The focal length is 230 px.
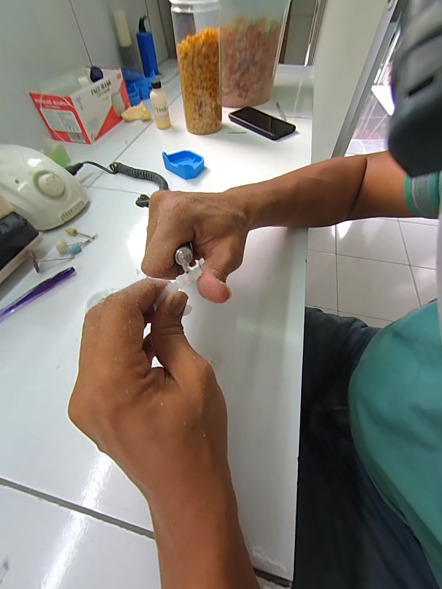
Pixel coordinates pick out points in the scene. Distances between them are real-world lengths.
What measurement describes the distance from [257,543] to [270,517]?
20 millimetres

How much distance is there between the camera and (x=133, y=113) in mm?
582

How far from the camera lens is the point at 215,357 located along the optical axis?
24.3 cm

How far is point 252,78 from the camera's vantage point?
0.590m

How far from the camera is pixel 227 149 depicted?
0.531 meters

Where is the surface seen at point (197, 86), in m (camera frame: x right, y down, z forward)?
(-0.048, -0.427, 0.466)

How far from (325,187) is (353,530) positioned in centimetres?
47.6

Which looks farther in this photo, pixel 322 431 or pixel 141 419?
pixel 322 431

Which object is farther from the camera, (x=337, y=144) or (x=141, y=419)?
(x=337, y=144)

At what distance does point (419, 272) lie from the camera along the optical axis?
1.351 m

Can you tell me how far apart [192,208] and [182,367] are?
123 mm

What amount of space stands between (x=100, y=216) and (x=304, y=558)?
1.947 ft

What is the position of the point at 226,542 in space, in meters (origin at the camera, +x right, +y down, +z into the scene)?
(0.003, 0.128, 0.117)

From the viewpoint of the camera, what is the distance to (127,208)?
0.383 metres

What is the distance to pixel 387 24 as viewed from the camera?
0.847 m

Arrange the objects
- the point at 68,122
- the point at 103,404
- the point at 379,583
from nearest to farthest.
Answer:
the point at 103,404, the point at 379,583, the point at 68,122

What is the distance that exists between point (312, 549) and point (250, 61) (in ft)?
3.163

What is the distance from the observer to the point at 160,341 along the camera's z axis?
0.152m

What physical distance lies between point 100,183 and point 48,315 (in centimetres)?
28.5

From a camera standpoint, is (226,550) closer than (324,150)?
Yes

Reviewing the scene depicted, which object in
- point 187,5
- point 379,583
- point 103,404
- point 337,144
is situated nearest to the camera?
point 103,404

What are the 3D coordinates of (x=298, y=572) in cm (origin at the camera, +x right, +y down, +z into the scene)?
(10.5, 37.4, 30.7)

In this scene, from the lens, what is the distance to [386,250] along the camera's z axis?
131.4 centimetres
